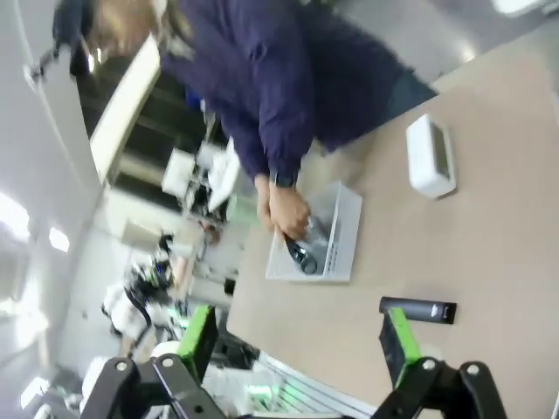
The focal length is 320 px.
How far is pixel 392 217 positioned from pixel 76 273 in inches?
207.69

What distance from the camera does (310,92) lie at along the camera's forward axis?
60.4 cm

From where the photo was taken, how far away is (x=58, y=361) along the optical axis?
3.712 m

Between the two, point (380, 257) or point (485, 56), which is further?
point (380, 257)

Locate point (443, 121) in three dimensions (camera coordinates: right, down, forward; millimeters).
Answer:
(328, -190, 540)

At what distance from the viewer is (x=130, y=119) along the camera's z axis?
15.161ft

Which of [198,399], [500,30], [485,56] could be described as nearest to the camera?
[198,399]

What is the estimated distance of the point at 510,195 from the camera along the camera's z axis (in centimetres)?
36.6

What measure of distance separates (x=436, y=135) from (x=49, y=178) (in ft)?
12.509

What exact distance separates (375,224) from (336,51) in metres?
0.420

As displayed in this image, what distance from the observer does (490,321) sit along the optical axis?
349mm

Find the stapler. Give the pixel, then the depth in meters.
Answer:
(417,309), 0.448 meters

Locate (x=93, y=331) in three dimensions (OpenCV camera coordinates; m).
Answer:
(-2.770, 1.711, 4.131)

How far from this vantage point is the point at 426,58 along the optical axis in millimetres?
2031

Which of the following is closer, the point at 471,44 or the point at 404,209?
the point at 404,209

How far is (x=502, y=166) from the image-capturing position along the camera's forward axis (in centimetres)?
38.7

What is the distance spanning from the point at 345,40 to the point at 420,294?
58.8cm

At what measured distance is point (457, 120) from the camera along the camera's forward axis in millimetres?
502
